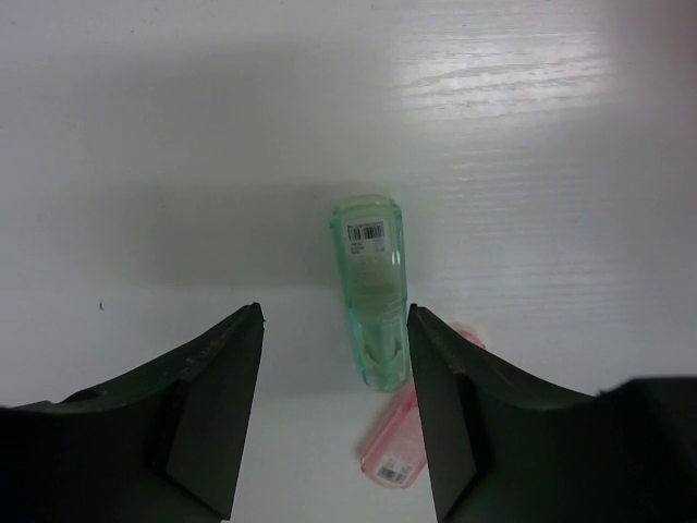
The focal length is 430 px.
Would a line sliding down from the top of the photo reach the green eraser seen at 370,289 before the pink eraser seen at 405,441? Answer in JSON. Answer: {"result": "yes"}
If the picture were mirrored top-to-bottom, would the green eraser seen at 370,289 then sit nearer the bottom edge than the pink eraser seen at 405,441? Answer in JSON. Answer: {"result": "yes"}
